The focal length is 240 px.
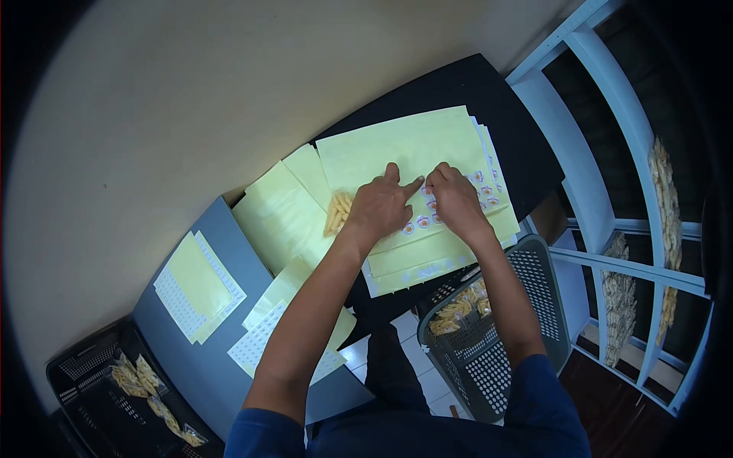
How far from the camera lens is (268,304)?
0.385 m

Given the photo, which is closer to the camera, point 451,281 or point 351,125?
point 351,125

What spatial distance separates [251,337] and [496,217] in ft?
1.761

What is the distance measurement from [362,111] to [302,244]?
288 mm

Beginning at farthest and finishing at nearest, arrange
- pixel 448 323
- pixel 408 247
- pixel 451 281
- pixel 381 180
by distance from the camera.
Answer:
pixel 448 323 > pixel 451 281 > pixel 408 247 > pixel 381 180

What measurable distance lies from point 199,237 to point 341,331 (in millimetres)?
325

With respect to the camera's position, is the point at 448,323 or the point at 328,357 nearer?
the point at 328,357

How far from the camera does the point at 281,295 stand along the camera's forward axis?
0.383 meters

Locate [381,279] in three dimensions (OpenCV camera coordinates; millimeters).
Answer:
(38, 68, 432)

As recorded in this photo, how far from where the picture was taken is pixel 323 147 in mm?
413

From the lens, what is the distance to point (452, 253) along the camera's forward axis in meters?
0.422

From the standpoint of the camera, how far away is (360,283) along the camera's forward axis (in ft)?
1.458

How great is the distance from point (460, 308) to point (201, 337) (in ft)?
2.542

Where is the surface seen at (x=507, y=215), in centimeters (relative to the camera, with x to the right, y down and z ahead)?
(29.9, -5.6, 41.3)

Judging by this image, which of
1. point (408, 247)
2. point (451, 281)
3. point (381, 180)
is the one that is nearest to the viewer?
point (381, 180)

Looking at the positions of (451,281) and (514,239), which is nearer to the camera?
(514,239)

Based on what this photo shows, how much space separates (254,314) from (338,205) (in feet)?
0.833

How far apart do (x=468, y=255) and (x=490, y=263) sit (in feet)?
0.280

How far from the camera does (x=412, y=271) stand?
0.429 meters

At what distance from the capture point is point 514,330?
0.984 feet

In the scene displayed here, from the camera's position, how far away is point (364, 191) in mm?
378

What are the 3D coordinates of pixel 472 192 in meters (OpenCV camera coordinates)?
(0.191, -0.087, 0.366)

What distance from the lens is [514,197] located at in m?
0.416
